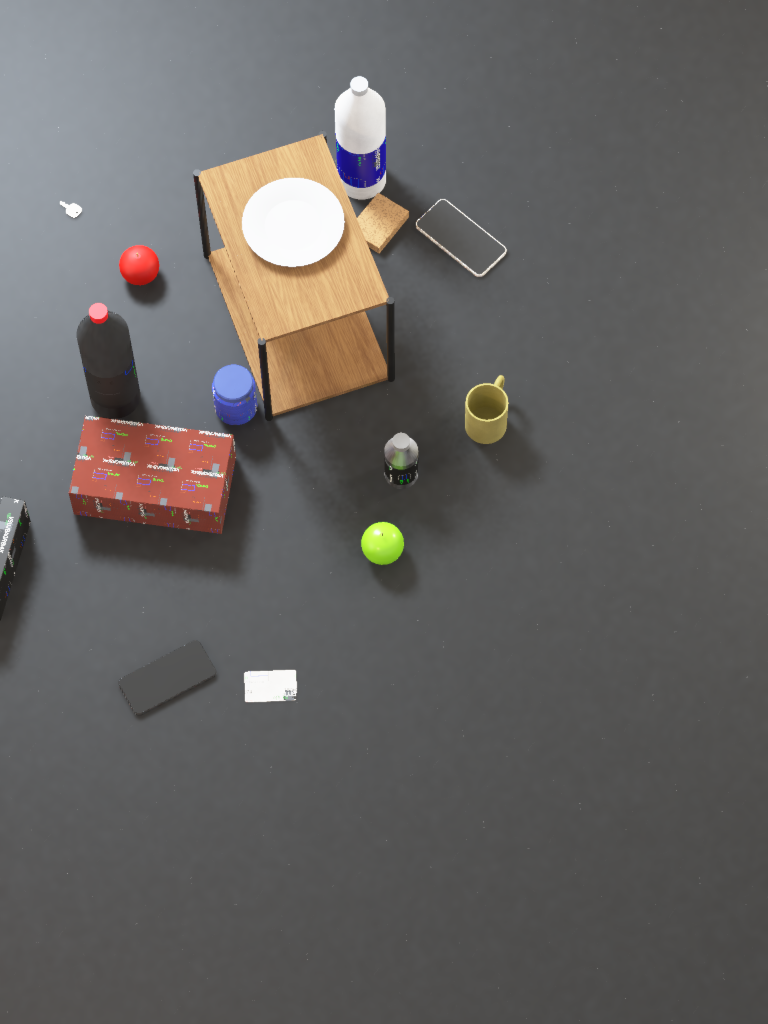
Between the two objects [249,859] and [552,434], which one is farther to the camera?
[552,434]

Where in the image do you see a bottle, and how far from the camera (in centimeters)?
(401,461), 488.8 centimeters

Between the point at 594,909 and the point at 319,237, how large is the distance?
1204 millimetres

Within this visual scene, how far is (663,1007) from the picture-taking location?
4.595 meters

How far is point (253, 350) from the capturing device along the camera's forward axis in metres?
5.079

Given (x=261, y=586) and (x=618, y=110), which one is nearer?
(x=261, y=586)

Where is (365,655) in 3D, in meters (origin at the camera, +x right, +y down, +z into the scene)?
(-0.031, 0.241, 4.848)

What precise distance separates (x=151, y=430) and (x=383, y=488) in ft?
1.346

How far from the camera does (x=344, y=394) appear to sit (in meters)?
5.052

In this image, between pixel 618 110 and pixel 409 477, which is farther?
pixel 618 110

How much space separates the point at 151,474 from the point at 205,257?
0.481 m

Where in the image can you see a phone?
(461, 238)

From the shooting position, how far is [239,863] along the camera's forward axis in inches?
184.99

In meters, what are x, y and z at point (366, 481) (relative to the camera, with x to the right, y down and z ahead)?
(-0.030, -0.053, 4.982)

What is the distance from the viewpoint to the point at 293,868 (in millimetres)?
4695

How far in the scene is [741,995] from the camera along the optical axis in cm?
460.2

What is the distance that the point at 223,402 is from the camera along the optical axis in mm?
4957

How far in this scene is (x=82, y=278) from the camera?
5.152m

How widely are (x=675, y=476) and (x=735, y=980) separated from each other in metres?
0.891
